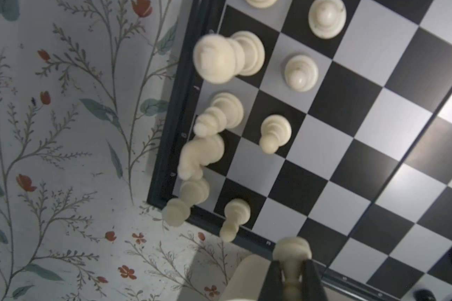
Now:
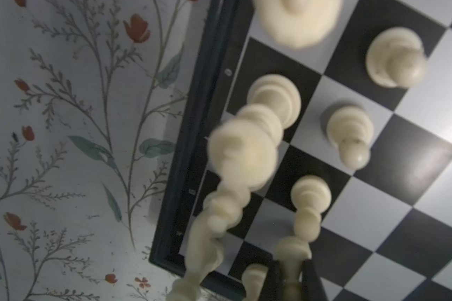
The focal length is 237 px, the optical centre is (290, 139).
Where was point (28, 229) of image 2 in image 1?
[37, 190]
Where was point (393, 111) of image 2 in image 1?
[332, 59]
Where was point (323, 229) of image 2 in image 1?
[288, 162]
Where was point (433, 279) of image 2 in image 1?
[376, 202]
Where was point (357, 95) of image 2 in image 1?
[306, 47]
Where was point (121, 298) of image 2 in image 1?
[119, 256]
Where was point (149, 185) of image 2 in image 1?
[147, 141]
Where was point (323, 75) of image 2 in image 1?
[280, 32]
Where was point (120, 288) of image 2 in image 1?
[119, 245]
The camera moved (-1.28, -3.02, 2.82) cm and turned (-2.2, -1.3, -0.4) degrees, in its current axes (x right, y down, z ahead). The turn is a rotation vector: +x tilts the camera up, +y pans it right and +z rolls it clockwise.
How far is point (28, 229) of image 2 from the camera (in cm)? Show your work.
In image 1: (37, 190)
Lens distortion: small, but non-square pixels can throw off triangulation
Depth by eye ≈ 16.8 cm
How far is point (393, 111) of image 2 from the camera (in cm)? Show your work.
In image 1: (332, 59)
Lens distortion: small, but non-square pixels can throw off triangulation
Depth by eye ≈ 8.1 cm
